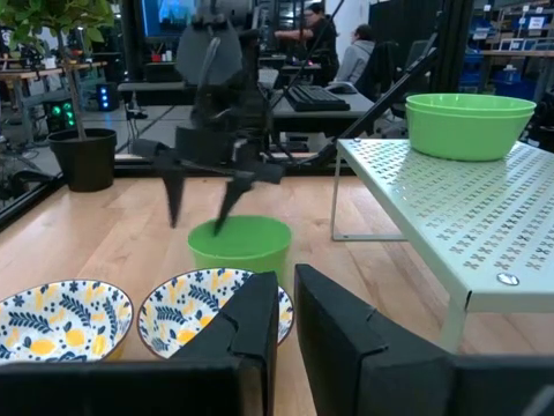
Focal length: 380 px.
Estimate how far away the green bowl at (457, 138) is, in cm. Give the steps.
Real size: about 4.2 cm
Edge pixels: (465, 159), (468, 116)
Size in pixels = sqrt((468 - 465)^2 + (159 - 116)^2) = 43 px
Distance = focal length * real size / size in pixels = 380 * 4.2 / 43 = 37.1 cm
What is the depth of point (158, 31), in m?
1.154
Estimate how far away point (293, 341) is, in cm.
34.5
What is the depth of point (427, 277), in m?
0.433
